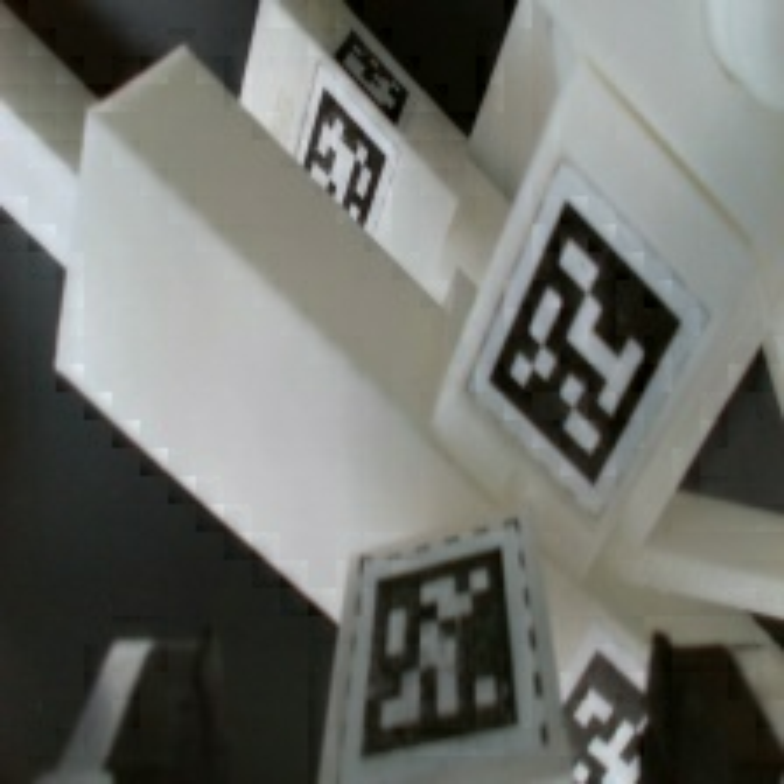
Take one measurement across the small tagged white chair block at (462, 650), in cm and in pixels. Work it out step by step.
True size ≈ 3.0 cm
Endpoints: (337, 655), (550, 648)
Size in the image = √((550 − 337)² + (655 − 648)²) = 213 px
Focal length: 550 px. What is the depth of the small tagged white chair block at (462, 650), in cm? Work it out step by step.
Distance from the camera = focal length × true size / size in the image = 550 × 3.0 / 213 = 7.7 cm
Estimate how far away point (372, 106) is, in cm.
15.2
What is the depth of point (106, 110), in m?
0.086
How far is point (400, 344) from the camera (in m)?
0.100
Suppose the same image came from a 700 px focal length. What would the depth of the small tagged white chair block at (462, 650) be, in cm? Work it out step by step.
Distance from the camera = focal length × true size / size in the image = 700 × 3.0 / 213 = 9.9 cm
